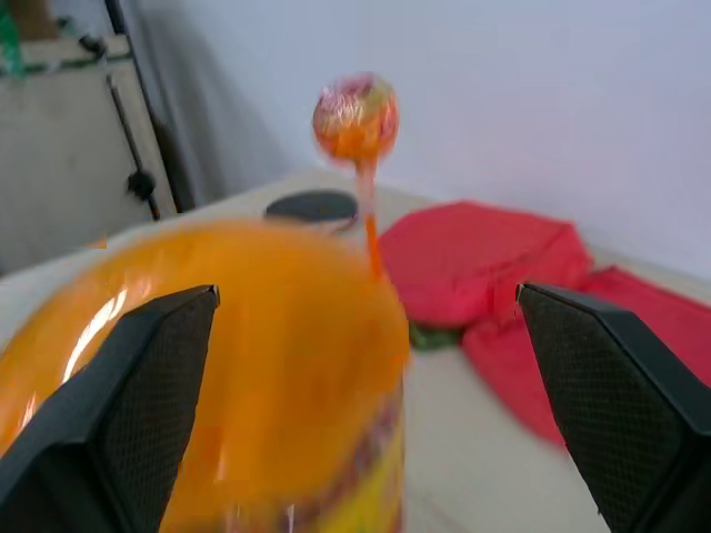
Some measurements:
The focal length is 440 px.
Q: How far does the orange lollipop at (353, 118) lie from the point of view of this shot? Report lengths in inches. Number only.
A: 5.7
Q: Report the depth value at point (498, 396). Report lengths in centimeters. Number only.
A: 36.0
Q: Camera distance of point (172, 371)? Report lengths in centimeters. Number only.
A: 7.7
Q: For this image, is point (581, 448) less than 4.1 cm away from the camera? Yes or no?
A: no
